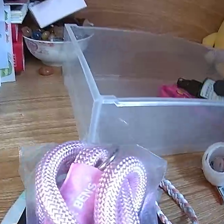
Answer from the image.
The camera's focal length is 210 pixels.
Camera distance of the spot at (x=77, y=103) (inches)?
8.0 in, roughly.

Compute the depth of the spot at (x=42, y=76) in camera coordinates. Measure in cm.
28.5 cm from the camera.

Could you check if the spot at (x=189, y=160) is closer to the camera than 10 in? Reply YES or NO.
YES

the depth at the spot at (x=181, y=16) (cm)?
Roughly 40.4 cm.

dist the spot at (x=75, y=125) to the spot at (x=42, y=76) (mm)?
Looks like 111 mm.

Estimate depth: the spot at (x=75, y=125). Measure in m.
0.220 m from the camera.

